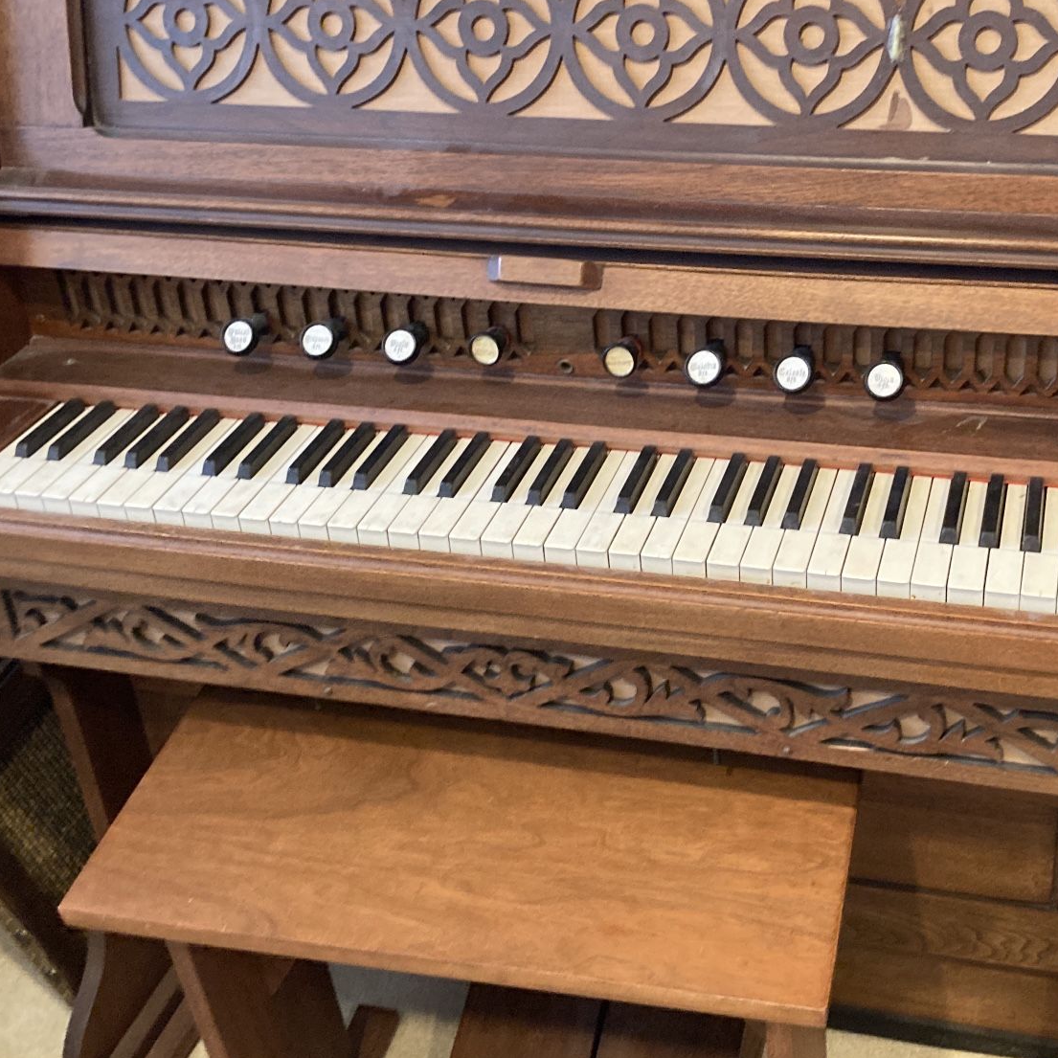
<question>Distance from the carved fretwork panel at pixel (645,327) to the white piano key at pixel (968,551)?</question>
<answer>0.33m</answer>
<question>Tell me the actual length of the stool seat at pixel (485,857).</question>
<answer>0.57m</answer>
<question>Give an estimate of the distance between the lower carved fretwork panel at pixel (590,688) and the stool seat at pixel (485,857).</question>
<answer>0.16m</answer>
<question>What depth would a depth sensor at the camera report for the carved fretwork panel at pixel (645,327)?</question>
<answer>1.56m</answer>
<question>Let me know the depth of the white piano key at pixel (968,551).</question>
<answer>1.39m</answer>
